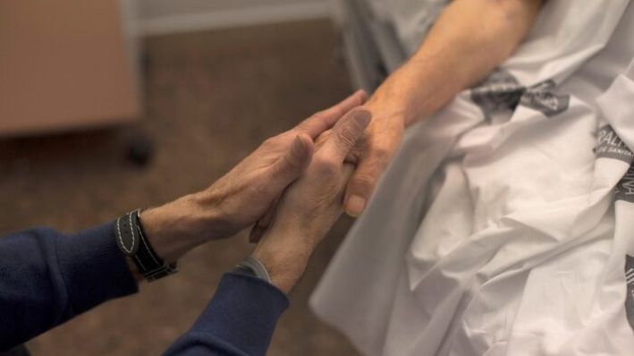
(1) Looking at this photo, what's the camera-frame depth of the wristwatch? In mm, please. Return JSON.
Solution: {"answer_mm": 924}
